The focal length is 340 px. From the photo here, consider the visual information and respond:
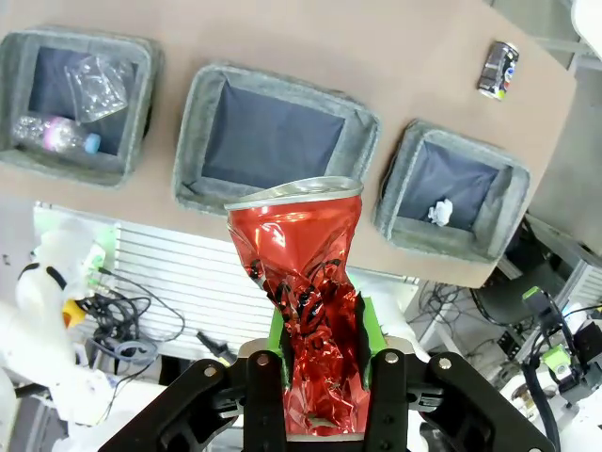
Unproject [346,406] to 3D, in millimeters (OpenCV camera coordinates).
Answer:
(17, 72, 128)

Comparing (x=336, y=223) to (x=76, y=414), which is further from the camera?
(x=76, y=414)

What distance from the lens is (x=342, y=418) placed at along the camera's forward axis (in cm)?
12.8

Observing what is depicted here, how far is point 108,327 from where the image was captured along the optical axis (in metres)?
0.830

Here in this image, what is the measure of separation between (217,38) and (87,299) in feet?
2.407

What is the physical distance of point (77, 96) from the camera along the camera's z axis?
0.443 metres

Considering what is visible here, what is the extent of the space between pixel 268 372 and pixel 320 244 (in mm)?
48

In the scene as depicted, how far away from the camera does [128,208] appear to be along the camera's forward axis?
1.847ft

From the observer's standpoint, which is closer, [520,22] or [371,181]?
[371,181]

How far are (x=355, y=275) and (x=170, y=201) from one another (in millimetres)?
522

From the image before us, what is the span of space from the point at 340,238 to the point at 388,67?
1.632 feet

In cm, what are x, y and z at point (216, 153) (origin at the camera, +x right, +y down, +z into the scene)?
(-14.5, -12.7, 54.1)

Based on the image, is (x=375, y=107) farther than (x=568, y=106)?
No

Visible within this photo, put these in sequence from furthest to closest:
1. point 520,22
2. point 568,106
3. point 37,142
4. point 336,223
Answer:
point 520,22 > point 568,106 > point 37,142 > point 336,223

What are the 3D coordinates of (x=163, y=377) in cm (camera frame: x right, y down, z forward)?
(-68.4, 70.2, 145.1)

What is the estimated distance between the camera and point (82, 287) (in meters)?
0.681

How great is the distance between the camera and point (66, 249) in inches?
24.54

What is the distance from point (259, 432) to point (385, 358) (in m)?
0.049

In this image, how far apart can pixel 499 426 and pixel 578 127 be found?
7.868 feet

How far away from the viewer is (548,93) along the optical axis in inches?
22.73

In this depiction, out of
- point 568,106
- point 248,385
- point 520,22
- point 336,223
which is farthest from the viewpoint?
point 520,22

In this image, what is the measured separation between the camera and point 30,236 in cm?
144.5

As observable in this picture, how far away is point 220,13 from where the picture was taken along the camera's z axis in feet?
1.436
